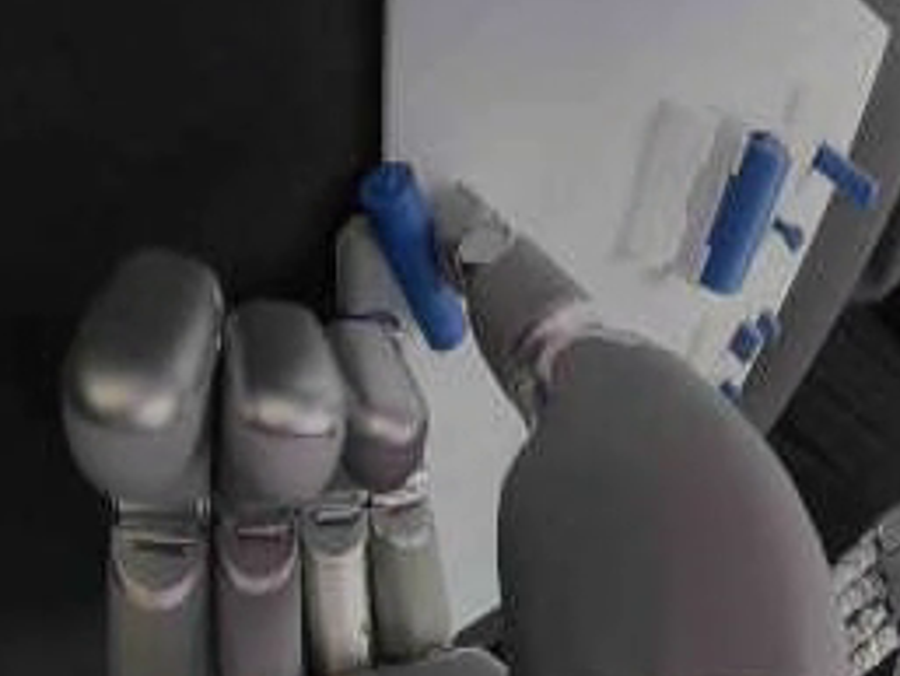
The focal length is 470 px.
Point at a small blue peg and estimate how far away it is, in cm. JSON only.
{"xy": [407, 257], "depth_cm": 13.0}
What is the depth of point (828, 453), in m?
1.217
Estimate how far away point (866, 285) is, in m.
1.034
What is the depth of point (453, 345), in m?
0.156
